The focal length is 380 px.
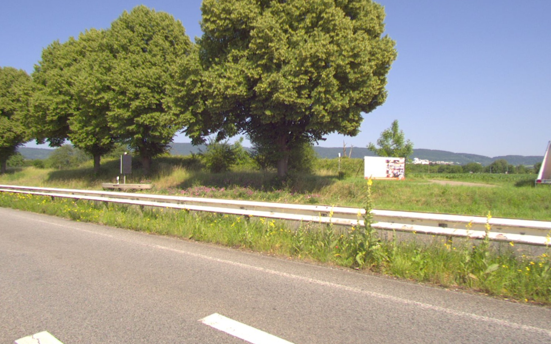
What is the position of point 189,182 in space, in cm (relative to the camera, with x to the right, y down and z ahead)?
(-727, 83, 3186)

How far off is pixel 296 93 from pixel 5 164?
6160cm

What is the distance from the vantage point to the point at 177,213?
9.82 metres

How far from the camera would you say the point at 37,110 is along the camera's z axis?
35.5 metres

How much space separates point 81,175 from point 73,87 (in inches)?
495

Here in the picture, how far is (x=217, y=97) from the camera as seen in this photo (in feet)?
77.9

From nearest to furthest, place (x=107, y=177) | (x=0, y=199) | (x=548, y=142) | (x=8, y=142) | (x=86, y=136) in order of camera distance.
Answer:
1. (x=0, y=199)
2. (x=548, y=142)
3. (x=86, y=136)
4. (x=107, y=177)
5. (x=8, y=142)

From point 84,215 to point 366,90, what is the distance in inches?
575

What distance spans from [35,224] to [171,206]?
12.5 feet

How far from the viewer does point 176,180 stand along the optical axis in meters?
33.7

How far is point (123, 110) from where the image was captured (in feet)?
100

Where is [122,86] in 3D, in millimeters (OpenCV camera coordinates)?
(-12205, -6611, 29460)

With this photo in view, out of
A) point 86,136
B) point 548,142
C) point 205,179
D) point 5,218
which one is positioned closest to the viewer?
point 5,218

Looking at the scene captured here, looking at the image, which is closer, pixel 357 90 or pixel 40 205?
pixel 40 205

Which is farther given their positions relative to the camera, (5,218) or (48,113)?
(48,113)

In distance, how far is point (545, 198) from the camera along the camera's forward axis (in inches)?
651

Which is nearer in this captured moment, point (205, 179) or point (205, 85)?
point (205, 85)

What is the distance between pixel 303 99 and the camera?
1979 cm

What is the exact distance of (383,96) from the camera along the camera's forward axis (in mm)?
24325

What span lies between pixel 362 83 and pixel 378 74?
2.84 metres

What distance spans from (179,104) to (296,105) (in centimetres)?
885

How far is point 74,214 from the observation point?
34.4ft

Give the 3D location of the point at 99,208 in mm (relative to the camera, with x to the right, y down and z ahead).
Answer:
(-5820, 1168, 12321)
